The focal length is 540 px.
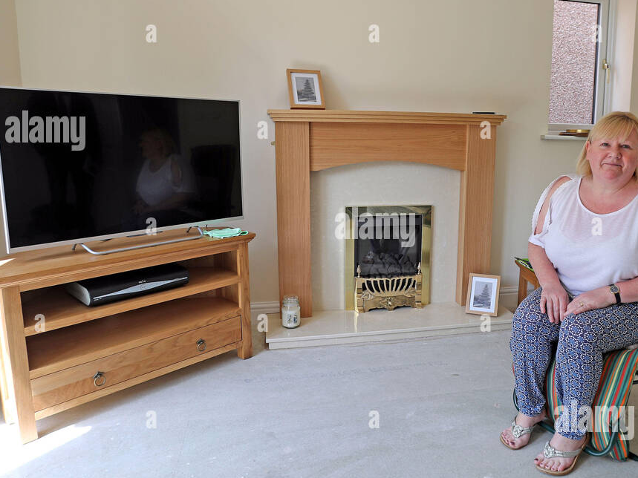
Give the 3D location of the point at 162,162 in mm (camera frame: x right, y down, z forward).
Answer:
(-681, -332, 2496)

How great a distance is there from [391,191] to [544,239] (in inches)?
50.2

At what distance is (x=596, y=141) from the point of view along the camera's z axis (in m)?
1.83

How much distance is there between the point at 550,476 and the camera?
64.9 inches

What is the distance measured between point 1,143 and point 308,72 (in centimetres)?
153

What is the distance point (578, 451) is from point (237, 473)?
1.11 m

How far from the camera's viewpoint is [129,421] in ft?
6.94

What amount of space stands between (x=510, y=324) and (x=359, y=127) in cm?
144

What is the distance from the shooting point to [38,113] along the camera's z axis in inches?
83.2

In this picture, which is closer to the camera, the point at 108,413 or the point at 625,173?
the point at 625,173

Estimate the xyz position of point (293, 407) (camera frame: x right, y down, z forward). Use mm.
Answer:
(-98, 681, 2181)

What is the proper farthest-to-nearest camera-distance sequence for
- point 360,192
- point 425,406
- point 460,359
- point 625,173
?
point 360,192 → point 460,359 → point 425,406 → point 625,173

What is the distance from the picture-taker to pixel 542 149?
11.1 ft

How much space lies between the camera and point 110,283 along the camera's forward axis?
227cm

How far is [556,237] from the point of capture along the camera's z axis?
1905mm

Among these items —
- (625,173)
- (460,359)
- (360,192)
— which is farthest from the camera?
(360,192)

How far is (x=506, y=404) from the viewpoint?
2131 mm

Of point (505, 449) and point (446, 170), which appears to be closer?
point (505, 449)

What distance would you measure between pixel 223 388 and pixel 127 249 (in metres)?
0.71

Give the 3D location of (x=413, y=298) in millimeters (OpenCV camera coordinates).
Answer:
(576, 364, 3244)

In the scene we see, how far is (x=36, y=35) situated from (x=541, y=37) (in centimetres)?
279

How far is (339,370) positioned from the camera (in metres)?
2.53

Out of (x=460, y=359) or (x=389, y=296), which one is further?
(x=389, y=296)
